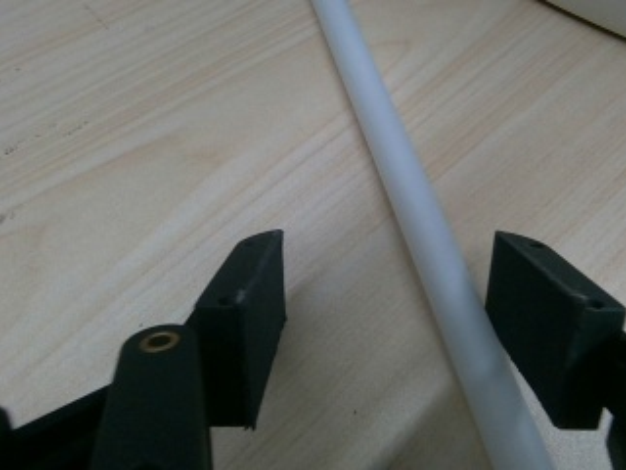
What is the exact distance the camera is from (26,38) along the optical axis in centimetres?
16.4

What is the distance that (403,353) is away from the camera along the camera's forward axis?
0.10 m

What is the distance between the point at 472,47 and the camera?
0.15 m

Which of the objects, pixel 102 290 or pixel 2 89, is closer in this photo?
pixel 102 290

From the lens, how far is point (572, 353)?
64 millimetres

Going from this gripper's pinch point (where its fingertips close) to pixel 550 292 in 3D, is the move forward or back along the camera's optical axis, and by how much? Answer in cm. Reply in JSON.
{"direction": "back", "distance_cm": 4.3}

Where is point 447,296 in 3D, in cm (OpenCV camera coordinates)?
(3.2, 1.5, 9.9)

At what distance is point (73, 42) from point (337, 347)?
0.15 m

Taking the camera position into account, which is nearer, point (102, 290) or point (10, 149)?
point (102, 290)

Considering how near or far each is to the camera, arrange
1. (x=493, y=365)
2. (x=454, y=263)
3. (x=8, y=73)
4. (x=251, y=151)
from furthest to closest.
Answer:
(x=8, y=73) → (x=251, y=151) → (x=454, y=263) → (x=493, y=365)

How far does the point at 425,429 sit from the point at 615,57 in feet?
0.47

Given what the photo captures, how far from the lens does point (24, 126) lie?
144mm

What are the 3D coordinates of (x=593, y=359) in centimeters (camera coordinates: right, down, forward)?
(4.4, 2.0, 6.3)

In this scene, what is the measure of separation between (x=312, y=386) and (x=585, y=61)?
14.4 centimetres

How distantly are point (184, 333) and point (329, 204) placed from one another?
66mm

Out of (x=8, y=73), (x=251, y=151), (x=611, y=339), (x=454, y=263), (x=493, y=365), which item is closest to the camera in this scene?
(x=611, y=339)

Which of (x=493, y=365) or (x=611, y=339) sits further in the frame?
(x=493, y=365)

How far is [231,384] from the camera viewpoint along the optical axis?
6.9 cm

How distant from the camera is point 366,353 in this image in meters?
0.10

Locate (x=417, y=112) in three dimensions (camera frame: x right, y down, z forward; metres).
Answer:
(0.034, -0.040, 0.136)

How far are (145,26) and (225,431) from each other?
0.479ft

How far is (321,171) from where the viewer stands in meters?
0.13

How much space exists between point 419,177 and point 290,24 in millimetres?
83

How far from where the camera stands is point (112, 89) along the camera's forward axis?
149 millimetres

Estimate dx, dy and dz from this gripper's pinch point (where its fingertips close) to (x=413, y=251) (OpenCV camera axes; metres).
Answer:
(0.007, -0.002, 0.001)

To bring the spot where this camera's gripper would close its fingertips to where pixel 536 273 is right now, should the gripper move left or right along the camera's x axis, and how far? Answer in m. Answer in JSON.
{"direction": "right", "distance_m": 0.020}

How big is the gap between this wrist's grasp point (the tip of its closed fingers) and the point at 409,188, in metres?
0.02
